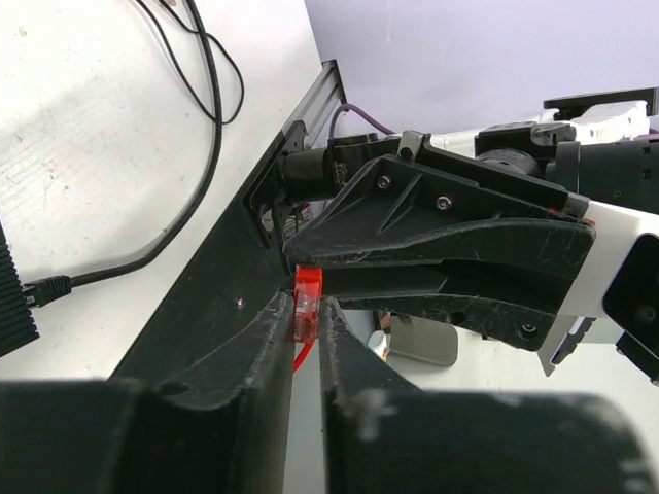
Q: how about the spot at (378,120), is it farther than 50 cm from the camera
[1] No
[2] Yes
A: [2]
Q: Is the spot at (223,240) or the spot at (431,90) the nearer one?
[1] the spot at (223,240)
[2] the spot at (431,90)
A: [1]
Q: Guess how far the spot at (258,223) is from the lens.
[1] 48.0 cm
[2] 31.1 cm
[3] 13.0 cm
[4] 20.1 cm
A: [1]
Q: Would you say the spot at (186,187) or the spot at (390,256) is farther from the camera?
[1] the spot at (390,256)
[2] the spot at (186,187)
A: [2]
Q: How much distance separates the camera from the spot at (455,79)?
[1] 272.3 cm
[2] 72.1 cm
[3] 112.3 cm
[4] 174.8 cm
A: [2]
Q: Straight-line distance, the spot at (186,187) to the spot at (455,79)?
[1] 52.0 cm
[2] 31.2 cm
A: [1]
